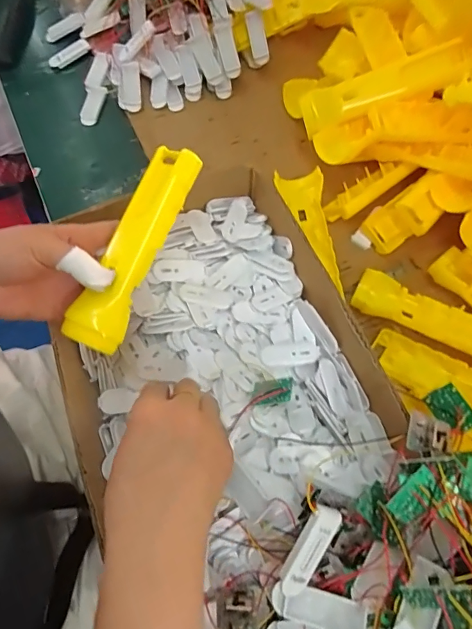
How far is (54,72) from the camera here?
0.537 m

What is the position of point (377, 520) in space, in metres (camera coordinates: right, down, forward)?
(0.097, 0.143, 0.292)

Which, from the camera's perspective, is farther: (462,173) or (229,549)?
(462,173)

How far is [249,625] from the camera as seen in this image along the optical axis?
25.9 centimetres

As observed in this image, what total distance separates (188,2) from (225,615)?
24.98 inches

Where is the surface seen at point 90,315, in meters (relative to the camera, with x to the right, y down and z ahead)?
(-0.105, 0.001, 0.296)

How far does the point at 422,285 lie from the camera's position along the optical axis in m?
0.447

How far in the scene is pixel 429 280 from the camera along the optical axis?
0.448 m

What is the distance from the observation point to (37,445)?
370 millimetres

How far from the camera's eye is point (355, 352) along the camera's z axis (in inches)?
12.94

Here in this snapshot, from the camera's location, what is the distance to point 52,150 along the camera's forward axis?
0.486 metres

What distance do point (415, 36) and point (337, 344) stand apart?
0.374 m

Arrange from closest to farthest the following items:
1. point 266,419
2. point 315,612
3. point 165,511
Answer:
point 165,511 < point 315,612 < point 266,419

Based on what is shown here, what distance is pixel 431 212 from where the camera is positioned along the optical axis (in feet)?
1.425

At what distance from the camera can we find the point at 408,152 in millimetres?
444

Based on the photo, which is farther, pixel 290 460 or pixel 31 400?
pixel 31 400

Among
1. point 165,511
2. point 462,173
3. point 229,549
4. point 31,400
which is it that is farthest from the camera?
point 462,173

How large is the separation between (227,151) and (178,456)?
1.242ft

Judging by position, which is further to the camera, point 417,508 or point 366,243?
point 366,243

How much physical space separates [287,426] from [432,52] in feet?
1.297

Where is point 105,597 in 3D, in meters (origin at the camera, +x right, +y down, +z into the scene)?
(-0.066, 0.142, 0.206)

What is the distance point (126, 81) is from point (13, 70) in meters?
0.158

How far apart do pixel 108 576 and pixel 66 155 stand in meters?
0.444
